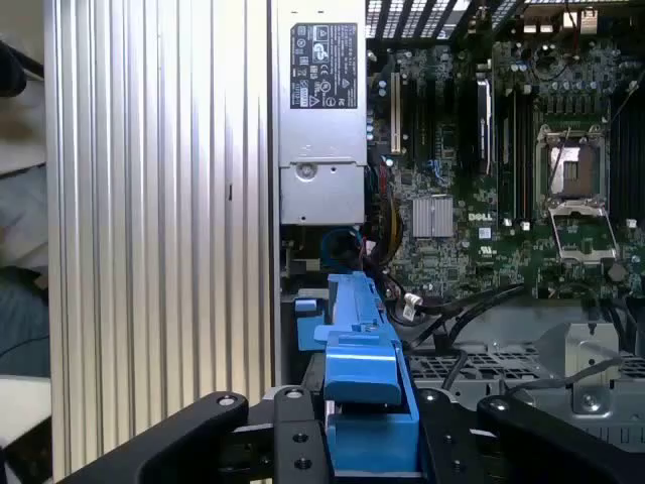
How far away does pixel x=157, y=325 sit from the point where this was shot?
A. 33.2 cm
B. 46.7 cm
B
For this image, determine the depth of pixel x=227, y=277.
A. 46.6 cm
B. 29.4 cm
A
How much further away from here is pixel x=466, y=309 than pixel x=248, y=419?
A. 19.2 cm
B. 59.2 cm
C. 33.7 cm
C
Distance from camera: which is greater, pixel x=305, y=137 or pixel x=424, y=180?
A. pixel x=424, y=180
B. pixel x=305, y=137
A
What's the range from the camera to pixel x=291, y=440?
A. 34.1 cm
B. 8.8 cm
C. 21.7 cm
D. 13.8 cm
B
